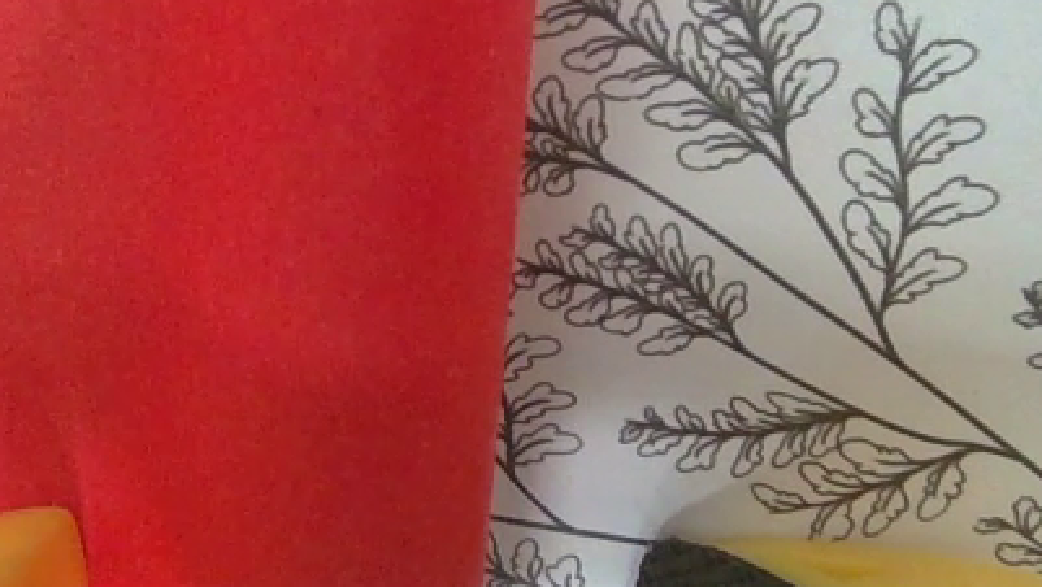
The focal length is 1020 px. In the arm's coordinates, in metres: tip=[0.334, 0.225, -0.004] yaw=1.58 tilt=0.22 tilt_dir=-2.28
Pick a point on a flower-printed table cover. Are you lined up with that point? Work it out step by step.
Flower-printed table cover: at (861, 274)
Where the gripper would land: (399, 549)
Error right in the image ≈ 0.035 m
Error up in the image ≈ 0.031 m
Image right, in the arm's axes = (cos(yaw), sin(yaw)) = (cos(1.58), sin(1.58)) = (-0.009, 1.000)
Image up, in the arm's axes = (-sin(yaw), cos(yaw)) = (-1.000, -0.009)
Move = error right × image right + error up × image up = 0.035 × (-0.009, 1.000) + 0.031 × (-1.000, -0.009) = (-0.031, 0.035) m
New position = tip + move = (0.334, 0.225) + (-0.031, 0.035) = (0.303, 0.260) m
Distance to move = √((-0.031)² + 0.035²) = 0.047 m
Lined up (within 0.02 m)? 0.047 ≥ 0.02, so no
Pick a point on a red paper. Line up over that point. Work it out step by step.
Red paper: at (35, 110)
Where the gripper would land: (399, 549)
Error right in the image ≈ -0.029 m
Error up in the image ≈ 0.042 m
Image right, in the arm's axes = (cos(yaw), sin(yaw)) = (cos(1.58), sin(1.58)) = (-0.009, 1.000)
Image up, in the arm's axes = (-sin(yaw), cos(yaw)) = (-1.000, -0.009)
Move = error right × image right + error up × image up = -0.029 × (-0.009, 1.000) + 0.042 × (-1.000, -0.009) = (-0.042, -0.029) m
New position = tip + move = (0.334, 0.225) + (-0.042, -0.029) = (0.292, 0.196) m
Distance to move = √((-0.042)² + (-0.029)²) = 0.051 m
Already lined up (within 0.02 m)? 0.051 ≥ 0.02, so no
